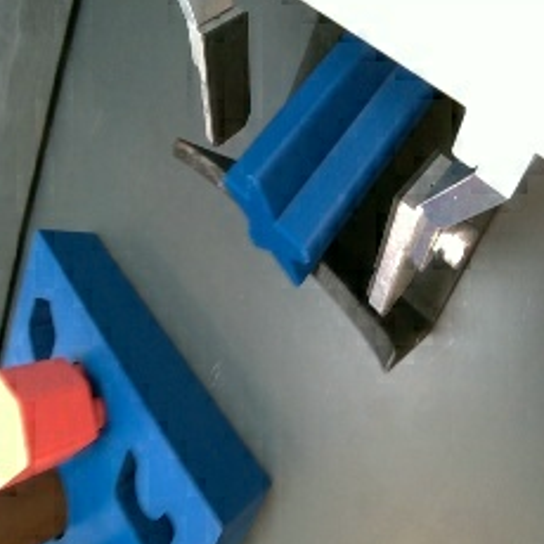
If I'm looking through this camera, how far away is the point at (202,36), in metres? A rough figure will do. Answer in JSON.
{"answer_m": 0.12}
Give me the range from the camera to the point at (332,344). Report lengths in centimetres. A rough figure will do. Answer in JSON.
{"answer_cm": 21}
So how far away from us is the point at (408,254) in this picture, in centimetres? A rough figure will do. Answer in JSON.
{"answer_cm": 11}
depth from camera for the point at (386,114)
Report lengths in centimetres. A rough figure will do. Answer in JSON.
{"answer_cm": 14}
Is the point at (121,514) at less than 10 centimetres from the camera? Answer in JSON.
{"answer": false}
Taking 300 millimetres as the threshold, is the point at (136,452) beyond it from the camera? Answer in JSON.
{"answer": false}
